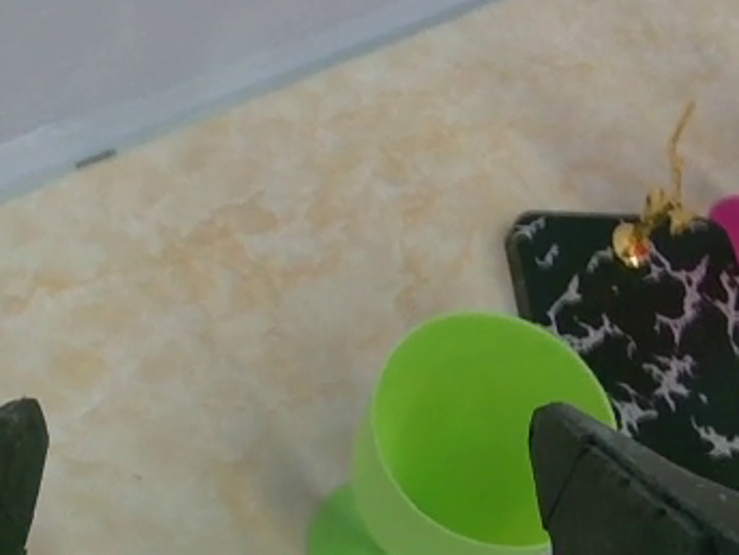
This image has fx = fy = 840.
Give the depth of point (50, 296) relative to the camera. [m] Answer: 0.444
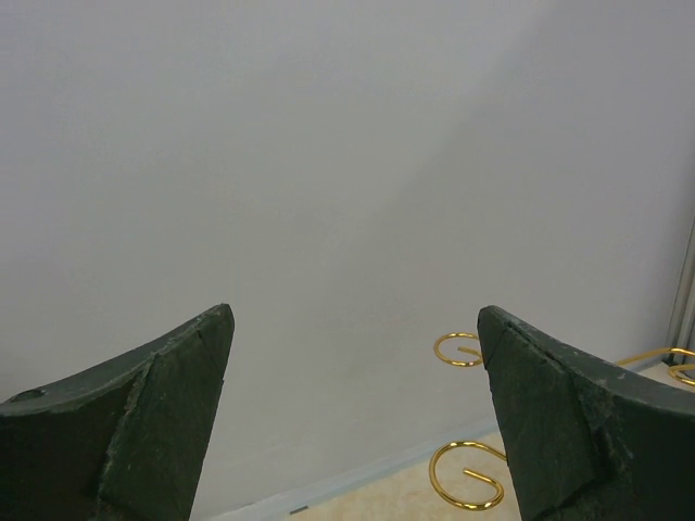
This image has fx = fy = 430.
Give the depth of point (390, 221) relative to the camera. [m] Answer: 0.513
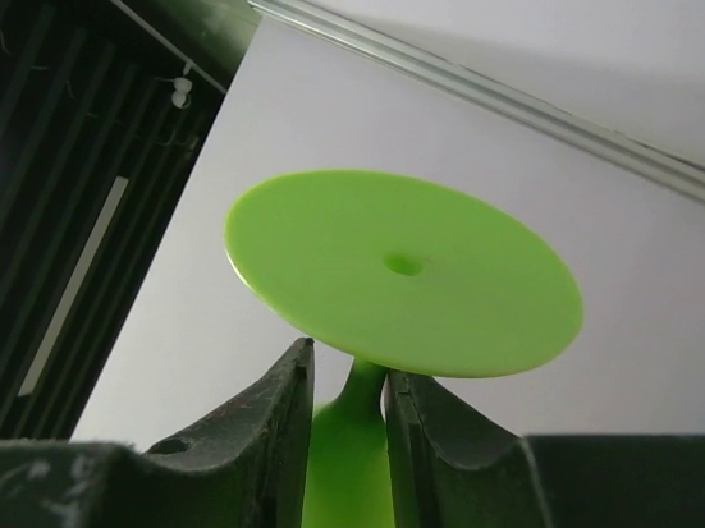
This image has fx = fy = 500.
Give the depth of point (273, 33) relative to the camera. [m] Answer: 0.762
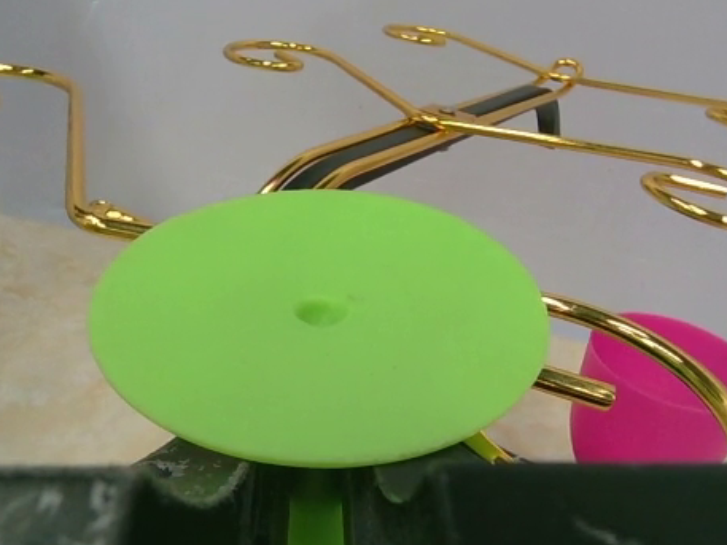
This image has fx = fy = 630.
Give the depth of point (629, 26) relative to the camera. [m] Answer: 0.514
